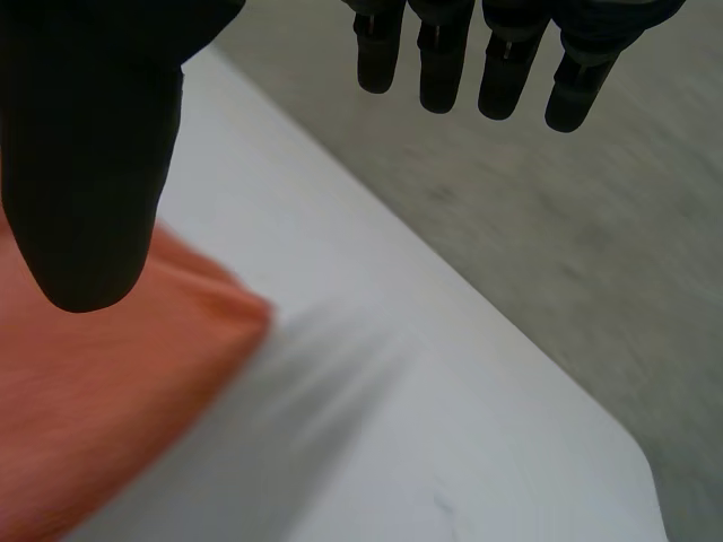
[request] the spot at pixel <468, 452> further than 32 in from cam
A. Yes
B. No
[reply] B. No
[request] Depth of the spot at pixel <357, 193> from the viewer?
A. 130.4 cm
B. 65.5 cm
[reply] B. 65.5 cm
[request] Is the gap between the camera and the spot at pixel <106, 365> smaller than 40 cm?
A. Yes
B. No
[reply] A. Yes
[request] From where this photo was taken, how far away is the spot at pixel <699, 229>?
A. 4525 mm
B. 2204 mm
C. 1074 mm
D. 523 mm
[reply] D. 523 mm
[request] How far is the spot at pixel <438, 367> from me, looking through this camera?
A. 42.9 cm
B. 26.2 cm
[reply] A. 42.9 cm
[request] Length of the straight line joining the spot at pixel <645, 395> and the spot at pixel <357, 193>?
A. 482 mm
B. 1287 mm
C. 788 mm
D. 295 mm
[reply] A. 482 mm
